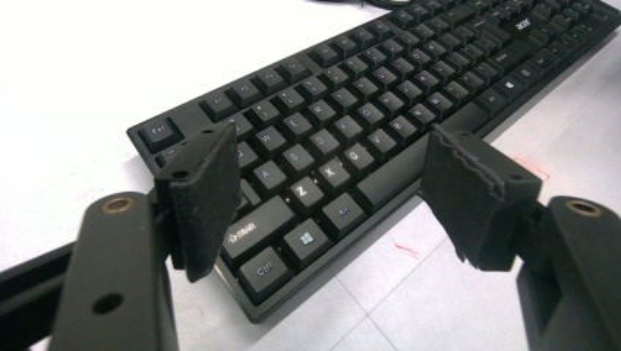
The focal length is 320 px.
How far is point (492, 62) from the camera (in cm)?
23.6
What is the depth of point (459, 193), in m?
0.09
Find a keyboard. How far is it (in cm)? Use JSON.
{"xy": [448, 62], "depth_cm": 23.2}
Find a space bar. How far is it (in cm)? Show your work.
Location: (387, 182)
Opposite edges: (387, 162), (406, 186)
Size in the image = sqrt((406 - 387)^2 + (186 - 162)^2) = 31 px
Real size: about 1.7 cm
Distance = focal length * real size / size in the image = 320 * 1.7 / 31 = 17.5 cm
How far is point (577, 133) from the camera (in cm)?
23.0
